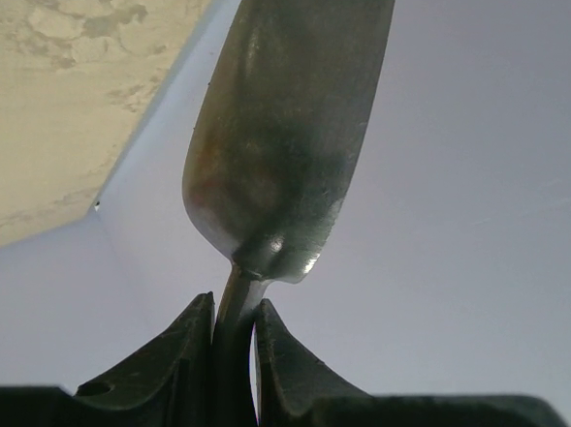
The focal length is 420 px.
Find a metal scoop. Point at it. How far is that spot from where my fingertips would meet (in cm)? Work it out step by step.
Where the fingertips would meet: at (234, 297), depth ≈ 14.8 cm
Metal scoop: at (291, 92), depth ≈ 10.2 cm
Ahead = object depth − fingertip depth = 10.2 − 14.8 = -4.6 cm
Right of the fingertips ≈ 1.6 cm
Down from the fingertips ≈ -5.8 cm
Distance = √(ahead² + right² + down²) = √((-4.6)² + 1.6² + (-5.8)²) = 7.6 cm
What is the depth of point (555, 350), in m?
0.25
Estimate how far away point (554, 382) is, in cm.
25.7
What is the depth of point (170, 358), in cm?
8.5
